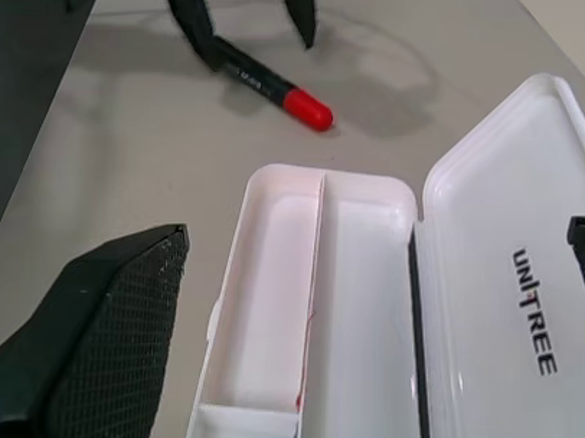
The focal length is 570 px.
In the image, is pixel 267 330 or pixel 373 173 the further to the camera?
pixel 373 173

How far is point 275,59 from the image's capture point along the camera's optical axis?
1.325ft

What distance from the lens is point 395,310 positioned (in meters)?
0.26

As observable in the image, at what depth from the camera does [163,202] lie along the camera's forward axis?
1.001 ft

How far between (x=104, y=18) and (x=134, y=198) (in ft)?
0.66

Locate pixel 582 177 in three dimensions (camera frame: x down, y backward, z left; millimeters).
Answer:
(-13, -178, -95)

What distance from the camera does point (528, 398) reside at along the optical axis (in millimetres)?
170

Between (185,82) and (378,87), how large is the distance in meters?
0.13

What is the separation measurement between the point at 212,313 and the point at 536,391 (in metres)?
0.13

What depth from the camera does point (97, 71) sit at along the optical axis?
0.38m

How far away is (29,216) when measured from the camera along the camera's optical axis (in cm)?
29.2

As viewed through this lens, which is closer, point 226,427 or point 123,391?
point 123,391

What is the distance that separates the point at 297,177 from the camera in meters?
0.30

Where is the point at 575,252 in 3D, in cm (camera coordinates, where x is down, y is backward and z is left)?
(0.6, -10.0, -5.2)

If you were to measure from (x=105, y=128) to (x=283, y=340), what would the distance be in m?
0.18

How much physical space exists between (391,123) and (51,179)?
201 millimetres

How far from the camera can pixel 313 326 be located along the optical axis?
0.820 ft

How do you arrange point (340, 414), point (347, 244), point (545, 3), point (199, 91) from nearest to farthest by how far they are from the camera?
point (340, 414), point (347, 244), point (199, 91), point (545, 3)

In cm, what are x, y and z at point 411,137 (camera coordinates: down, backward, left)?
(-5.1, -34.9, -7.4)

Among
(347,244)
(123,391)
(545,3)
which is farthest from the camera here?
(545,3)

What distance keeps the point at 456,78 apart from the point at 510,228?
0.23 metres

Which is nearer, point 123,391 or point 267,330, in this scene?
point 123,391

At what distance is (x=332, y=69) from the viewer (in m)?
0.40
